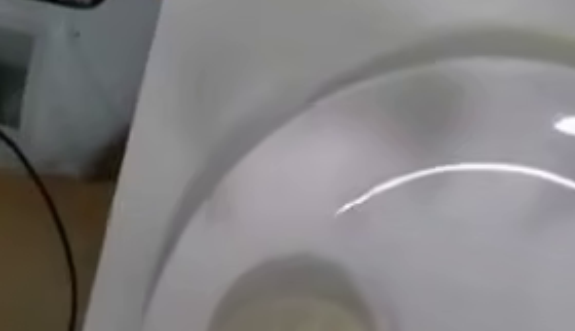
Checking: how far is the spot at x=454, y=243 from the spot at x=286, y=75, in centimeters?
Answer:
Around 11.6 cm, point to point.
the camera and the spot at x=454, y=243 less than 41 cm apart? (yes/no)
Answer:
Yes
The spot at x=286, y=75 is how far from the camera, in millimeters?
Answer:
338 mm from the camera.
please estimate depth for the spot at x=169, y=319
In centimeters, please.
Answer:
The camera is 30.2 cm from the spot at x=169, y=319.
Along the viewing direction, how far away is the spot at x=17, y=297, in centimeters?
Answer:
109.9 cm from the camera.
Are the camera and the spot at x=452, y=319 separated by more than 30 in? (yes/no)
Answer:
No
